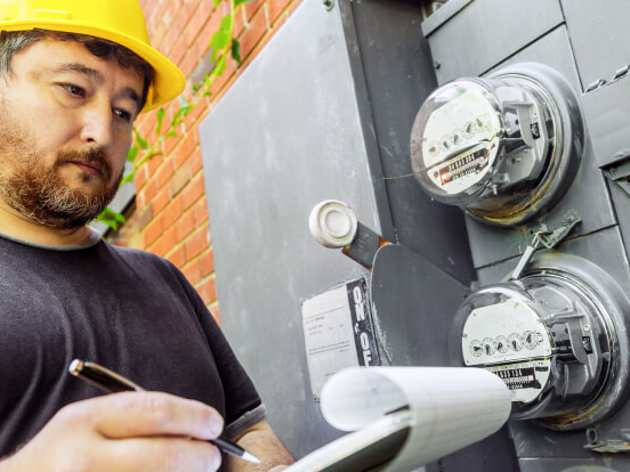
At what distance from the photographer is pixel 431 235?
3.13 ft

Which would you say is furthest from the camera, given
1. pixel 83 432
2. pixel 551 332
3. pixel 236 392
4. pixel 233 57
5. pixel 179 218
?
pixel 179 218

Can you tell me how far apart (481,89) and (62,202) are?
0.73 metres

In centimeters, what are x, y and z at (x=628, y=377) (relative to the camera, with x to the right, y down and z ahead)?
(36, 17, 76)

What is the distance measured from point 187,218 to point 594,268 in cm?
152

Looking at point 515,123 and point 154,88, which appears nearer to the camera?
point 515,123

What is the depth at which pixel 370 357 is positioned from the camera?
0.90 meters

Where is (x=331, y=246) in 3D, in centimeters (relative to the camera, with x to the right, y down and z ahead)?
(2, 1, 82)

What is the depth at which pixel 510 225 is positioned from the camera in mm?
901

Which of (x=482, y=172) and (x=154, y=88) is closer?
(x=482, y=172)

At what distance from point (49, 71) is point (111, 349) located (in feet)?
1.71

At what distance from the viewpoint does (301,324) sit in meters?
1.07

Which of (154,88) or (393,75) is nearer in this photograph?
(393,75)

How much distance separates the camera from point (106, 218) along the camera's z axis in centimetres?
295

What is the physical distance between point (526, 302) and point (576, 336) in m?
0.07

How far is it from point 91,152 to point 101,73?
0.52 ft

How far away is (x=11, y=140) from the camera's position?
110cm

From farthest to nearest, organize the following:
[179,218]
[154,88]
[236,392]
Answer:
[179,218]
[154,88]
[236,392]

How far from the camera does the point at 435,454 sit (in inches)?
20.5

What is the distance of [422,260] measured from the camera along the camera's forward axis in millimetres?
885

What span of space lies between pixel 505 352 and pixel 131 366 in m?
0.59

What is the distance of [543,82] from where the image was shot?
86 centimetres

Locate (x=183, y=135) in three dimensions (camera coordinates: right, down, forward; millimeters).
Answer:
(-468, -358, 2195)
